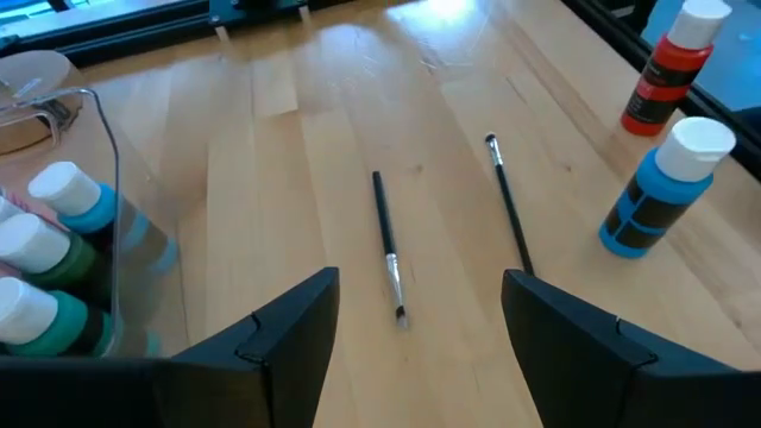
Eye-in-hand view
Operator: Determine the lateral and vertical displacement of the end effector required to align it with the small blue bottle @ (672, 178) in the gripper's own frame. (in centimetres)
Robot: right 14.4 centimeters, up 0.5 centimeters
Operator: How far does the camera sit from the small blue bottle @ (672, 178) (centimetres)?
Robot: ~20.4 centimeters
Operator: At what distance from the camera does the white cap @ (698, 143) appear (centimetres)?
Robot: ~18.7 centimeters
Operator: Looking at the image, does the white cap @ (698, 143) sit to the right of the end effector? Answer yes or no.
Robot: yes
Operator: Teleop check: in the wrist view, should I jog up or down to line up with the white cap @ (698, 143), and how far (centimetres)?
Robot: up 2.6 centimeters
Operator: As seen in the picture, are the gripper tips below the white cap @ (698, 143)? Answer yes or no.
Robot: yes
